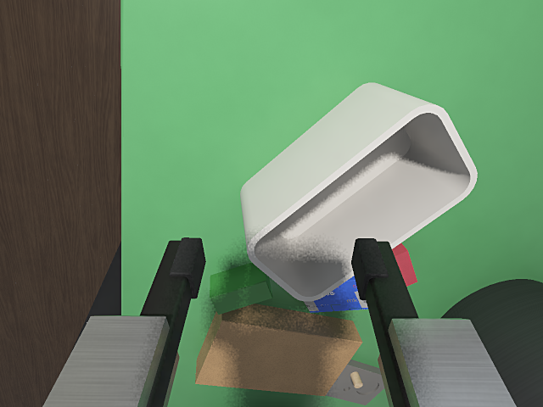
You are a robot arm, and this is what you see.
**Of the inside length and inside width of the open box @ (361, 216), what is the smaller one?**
around 0.071 m

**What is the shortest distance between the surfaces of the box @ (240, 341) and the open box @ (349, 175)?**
around 0.087 m

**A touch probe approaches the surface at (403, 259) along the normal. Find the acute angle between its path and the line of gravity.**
around 0 deg

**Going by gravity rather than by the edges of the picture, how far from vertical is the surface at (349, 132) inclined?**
around 0 deg

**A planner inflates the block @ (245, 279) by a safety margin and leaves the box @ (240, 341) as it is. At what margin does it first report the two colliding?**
around 0.009 m

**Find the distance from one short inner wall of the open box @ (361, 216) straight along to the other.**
around 0.145 m

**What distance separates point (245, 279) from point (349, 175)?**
around 0.138 m

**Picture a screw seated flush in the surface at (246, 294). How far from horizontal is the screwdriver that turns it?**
around 90 deg

